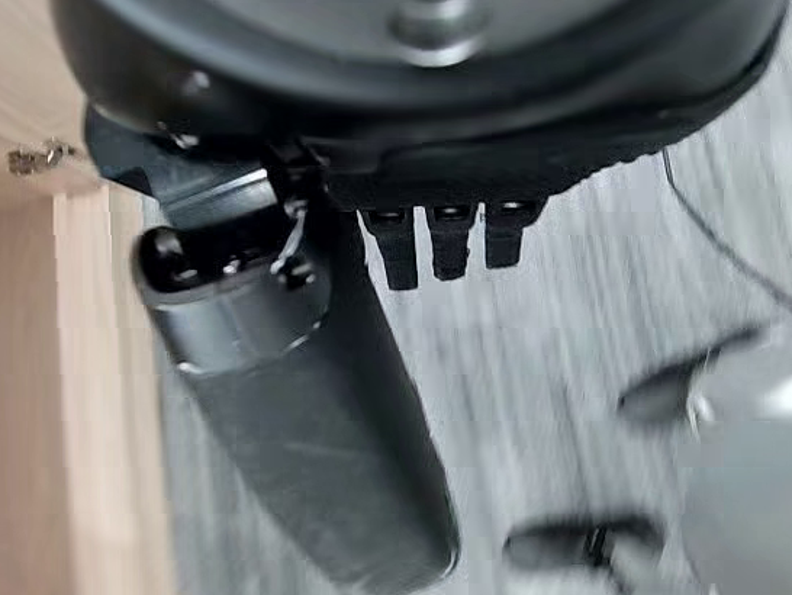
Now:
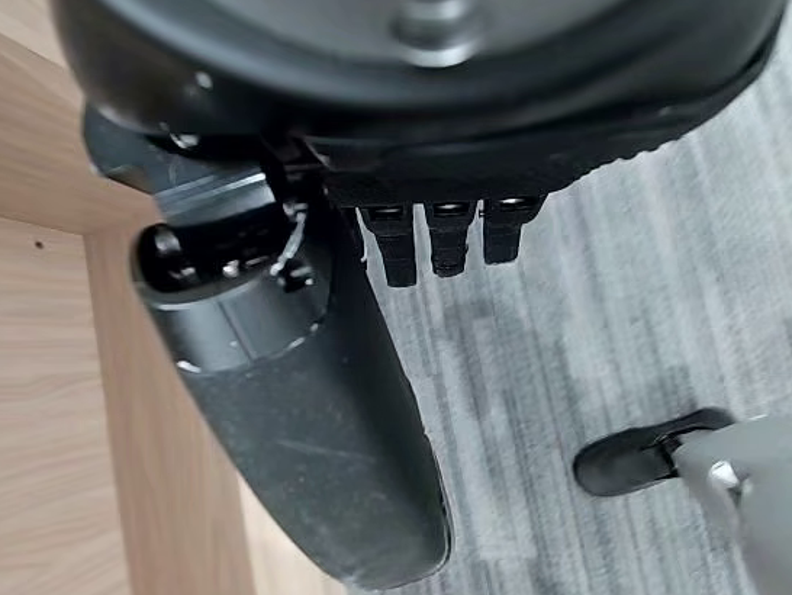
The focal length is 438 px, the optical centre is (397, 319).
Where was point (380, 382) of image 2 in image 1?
on the gripper
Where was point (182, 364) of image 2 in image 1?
on the gripper
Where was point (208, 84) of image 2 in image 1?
on the gripper
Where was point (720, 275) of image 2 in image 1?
[502, 301]
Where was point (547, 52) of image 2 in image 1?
on the gripper
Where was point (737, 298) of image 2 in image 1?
[514, 321]
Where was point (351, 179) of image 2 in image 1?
on the gripper
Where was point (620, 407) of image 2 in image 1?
hidden
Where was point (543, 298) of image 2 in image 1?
hidden
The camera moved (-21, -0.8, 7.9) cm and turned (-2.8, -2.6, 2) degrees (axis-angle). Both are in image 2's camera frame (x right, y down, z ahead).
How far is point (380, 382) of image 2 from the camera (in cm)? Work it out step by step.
Same point in image 1: it moves with the camera, so can't triangulate
Depth: about 7.6 cm
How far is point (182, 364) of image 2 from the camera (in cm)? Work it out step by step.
Same point in image 1: it moves with the camera, so can't triangulate
Depth: about 6.3 cm
